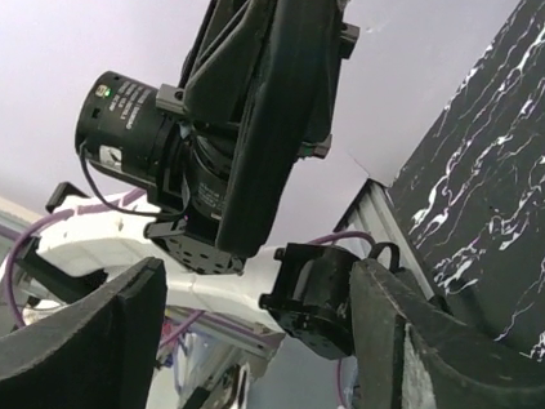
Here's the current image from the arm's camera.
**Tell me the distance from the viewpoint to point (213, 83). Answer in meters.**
0.220

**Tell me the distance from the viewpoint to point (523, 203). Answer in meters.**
0.473

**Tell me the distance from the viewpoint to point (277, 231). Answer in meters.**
0.830

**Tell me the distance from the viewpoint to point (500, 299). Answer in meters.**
0.444

